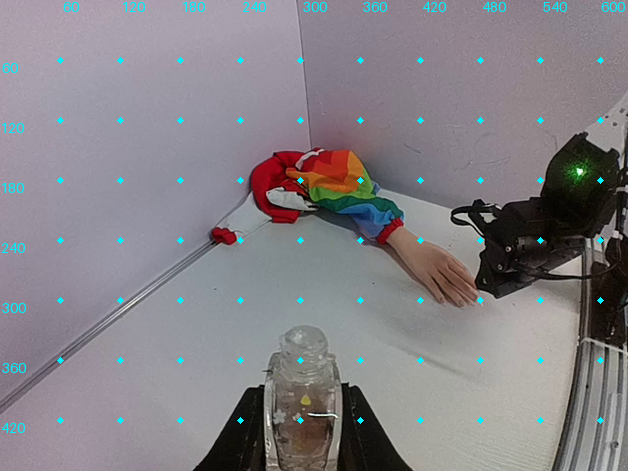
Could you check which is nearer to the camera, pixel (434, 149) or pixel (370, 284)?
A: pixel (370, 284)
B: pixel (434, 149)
A
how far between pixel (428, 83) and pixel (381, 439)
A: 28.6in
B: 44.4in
A
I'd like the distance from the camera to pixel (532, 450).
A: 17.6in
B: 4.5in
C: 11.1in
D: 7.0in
C
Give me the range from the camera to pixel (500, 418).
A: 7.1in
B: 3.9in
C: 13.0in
C
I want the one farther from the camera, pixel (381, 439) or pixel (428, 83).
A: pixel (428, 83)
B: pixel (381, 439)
A
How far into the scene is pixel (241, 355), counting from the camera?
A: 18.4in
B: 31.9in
A
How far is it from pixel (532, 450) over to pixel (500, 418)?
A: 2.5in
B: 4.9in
A
